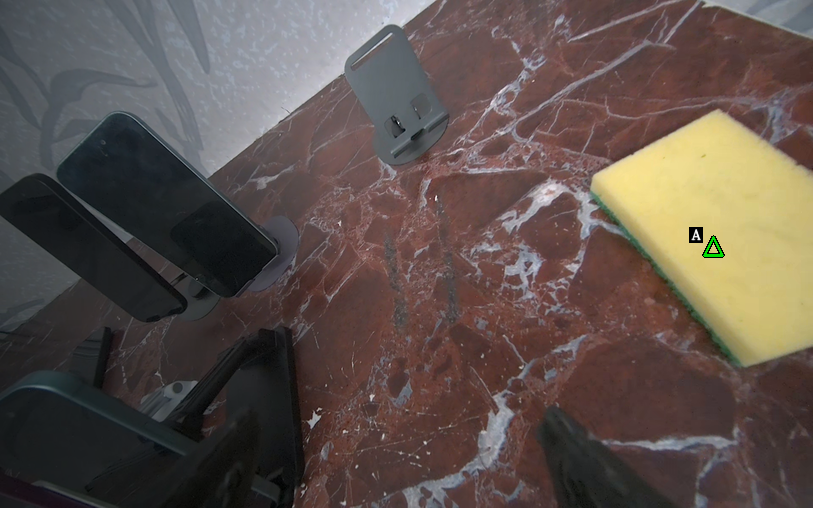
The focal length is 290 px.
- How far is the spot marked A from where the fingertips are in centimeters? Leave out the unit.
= 17.5
